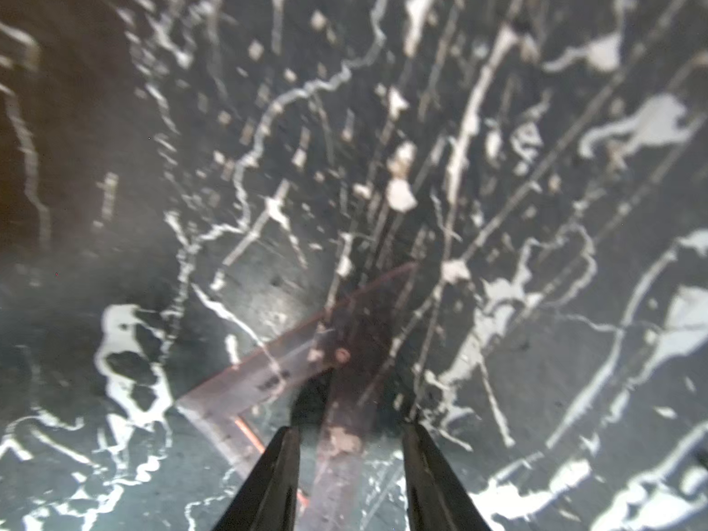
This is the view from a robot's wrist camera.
**Question:** Distance of the surface at (504, 354) relative to the surface at (405, 271)?
**Answer:** about 3.7 cm

**Question:** Distance of the surface at (106, 139) relative to the surface at (648, 92)?
**Answer:** about 13.0 cm

**Question:** Distance of the surface at (8, 102) relative to the surface at (477, 302)?
**Answer:** about 13.2 cm

